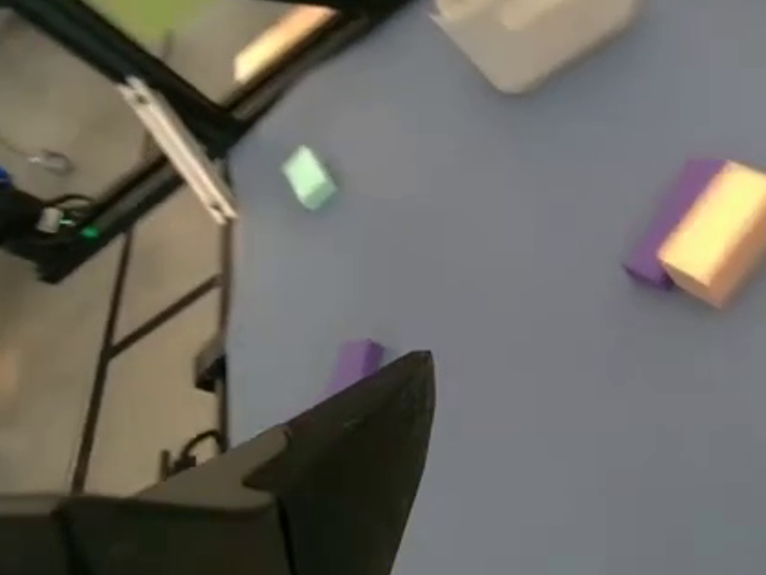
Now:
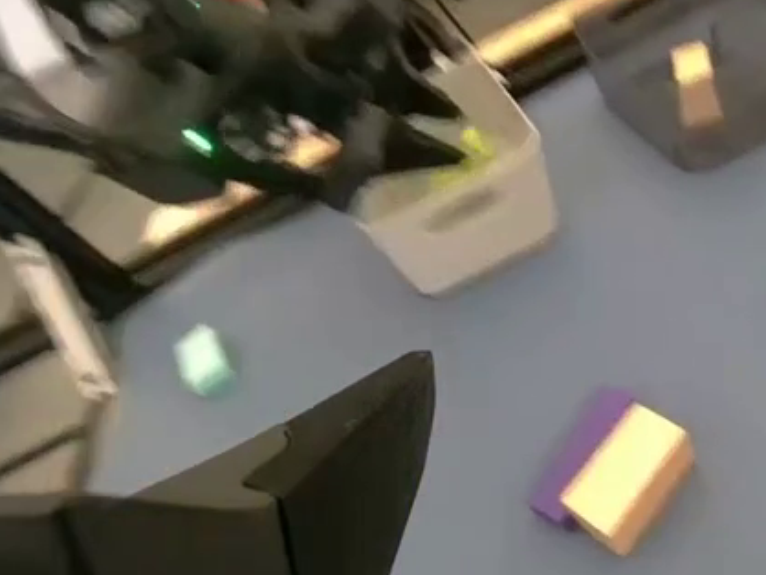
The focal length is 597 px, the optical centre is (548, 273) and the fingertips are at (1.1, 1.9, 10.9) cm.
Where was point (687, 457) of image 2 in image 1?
out of view
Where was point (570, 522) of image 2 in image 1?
[666, 281]
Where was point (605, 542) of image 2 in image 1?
[700, 294]
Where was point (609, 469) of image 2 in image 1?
[703, 226]
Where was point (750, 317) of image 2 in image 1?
out of view
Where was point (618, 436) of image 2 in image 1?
[711, 196]
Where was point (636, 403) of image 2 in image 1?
[729, 162]
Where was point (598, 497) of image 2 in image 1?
[692, 251]
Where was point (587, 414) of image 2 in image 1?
[678, 182]
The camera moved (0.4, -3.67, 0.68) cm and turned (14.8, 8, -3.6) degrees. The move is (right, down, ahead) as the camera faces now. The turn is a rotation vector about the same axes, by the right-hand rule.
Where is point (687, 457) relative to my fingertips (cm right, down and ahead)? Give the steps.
Same point in image 1: out of view, so can't triangulate
Estimated depth ~ 28.8 cm
Right of the camera = (x - centre x) * depth / focal length = (687 - 548) * 28.8 / 597 = 6.7 cm
Down from the camera = (y - centre y) * depth / focal length = (457 - 273) * 28.8 / 597 = 8.9 cm
Offset = (right, down, depth) - fingertips = (6.7, 8.9, 28.8) - (1.1, 1.9, 10.9) = (5.6, 7.0, 17.9) cm
Between the fingers? no
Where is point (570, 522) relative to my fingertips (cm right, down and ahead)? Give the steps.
Same point in image 1: (666, 281)
Lens distortion: small
With the camera's turn undone = (666, 281) rotated by (-14.8, -8, 3.6) degrees = (578, 443)
Parallax in y = 443 - 522 = -79 px
Pixels from centre = 443 - 273 = 170 px
Depth = (focal length * move down - pixels from centre * move ahead) / parallax = (597 * (-3.67) - 170 * 0.68) / (-79) = (-2190.99 - 115.6) / (-79) = -2306.59 / (-79) = 29.2 cm
Right of the camera = (x - centre x) * depth / focal length = (570 - 548) * 29.2 / 597 = 1.1 cm
Down from the camera = (y - centre y) * depth / focal length = (522 - 273) * 29.2 / 597 = 12.2 cm
Offset = (right, down, depth) - fingertips = (1.1, 12.2, 29.2) - (1.1, 1.9, 10.9) = (0.0, 10.3, 18.3) cm
Between the fingers? no
